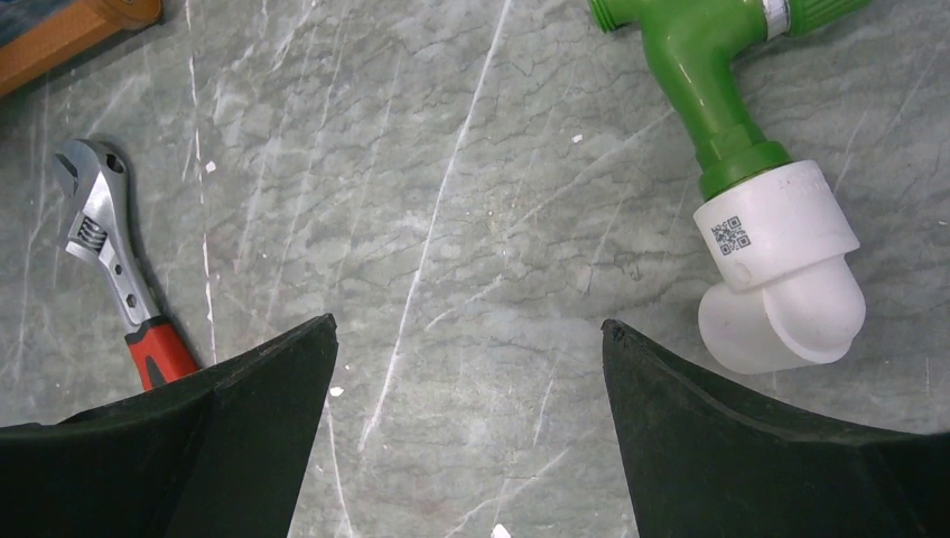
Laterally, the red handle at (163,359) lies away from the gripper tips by 7 in to the left.
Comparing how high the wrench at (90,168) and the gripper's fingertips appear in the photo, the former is higher.
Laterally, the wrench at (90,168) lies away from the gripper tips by 9 in to the left.
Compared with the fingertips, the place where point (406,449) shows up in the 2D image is lower.
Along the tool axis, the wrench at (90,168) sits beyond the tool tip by 6 in.
